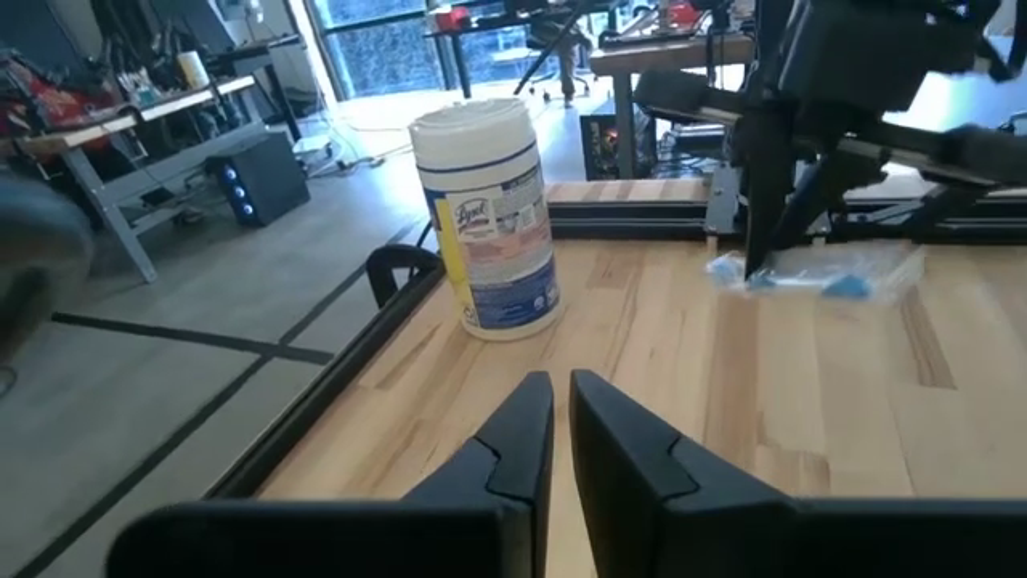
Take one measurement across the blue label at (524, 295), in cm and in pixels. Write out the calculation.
Real size ≈ 8.1 cm
Edge pixels: (477, 312), (556, 284)
Size in pixels = √((556 − 477)² + (312 − 284)²) = 84 px
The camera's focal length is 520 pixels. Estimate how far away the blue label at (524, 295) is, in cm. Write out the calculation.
Distance from the camera = focal length × real size ÷ size in pixels = 520 × 8.1 ÷ 84 = 50.1 cm
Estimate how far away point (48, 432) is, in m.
1.965
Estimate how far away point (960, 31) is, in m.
0.188
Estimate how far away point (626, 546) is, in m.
0.070
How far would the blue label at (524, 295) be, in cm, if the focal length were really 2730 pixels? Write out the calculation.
Distance from the camera = focal length × real size ÷ size in pixels = 2730 × 8.1 ÷ 84 = 263.2 cm
